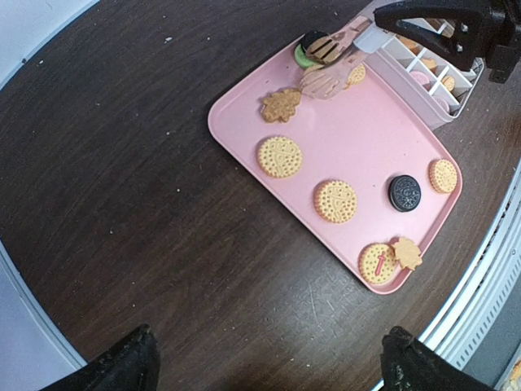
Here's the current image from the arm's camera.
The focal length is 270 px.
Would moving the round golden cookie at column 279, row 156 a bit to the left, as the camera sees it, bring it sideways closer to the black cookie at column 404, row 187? no
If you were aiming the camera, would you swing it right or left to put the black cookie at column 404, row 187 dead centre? right
